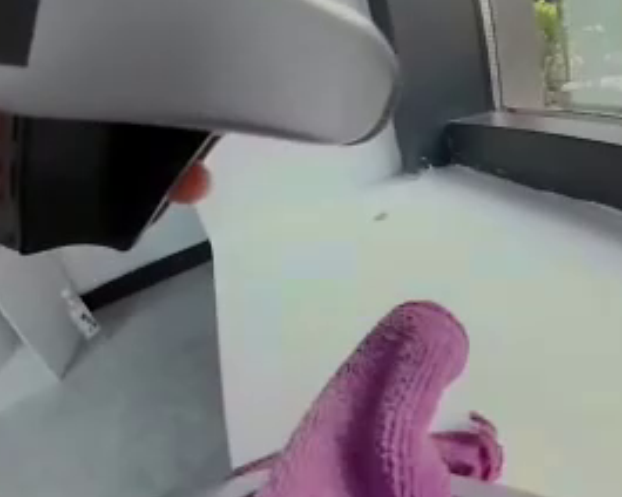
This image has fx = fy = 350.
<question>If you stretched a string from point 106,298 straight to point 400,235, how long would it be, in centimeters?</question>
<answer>152.0 cm.</answer>
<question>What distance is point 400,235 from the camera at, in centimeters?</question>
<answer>28.9 cm.</answer>
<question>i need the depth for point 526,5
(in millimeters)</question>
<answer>338 mm.</answer>
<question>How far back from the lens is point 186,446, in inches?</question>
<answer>26.4 in.</answer>
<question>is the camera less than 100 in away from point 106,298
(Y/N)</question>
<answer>Y.</answer>
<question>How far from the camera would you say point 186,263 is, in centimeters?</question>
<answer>150.7 cm.</answer>
